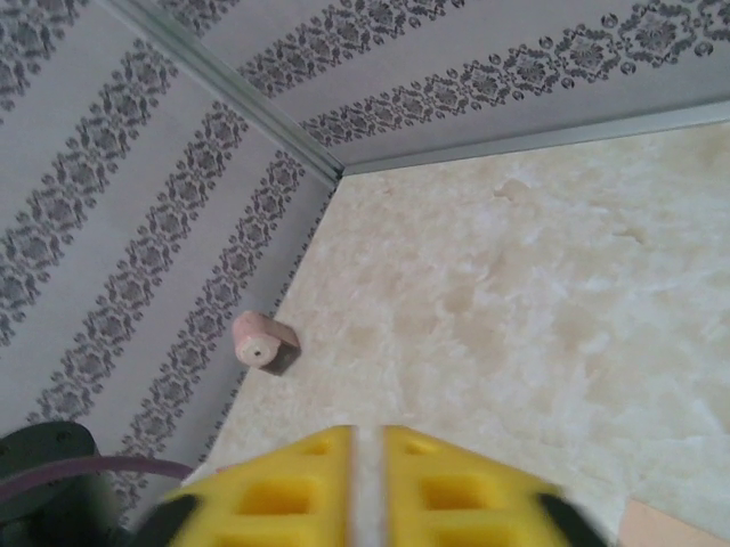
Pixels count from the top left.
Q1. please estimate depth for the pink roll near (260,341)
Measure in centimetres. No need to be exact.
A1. 61 cm

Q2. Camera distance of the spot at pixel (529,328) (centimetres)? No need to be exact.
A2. 42 cm

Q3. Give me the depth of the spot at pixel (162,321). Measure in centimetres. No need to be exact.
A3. 71 cm

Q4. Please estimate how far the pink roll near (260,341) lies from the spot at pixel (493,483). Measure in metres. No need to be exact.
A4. 0.57 m

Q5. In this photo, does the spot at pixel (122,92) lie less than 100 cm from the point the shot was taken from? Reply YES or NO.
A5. YES

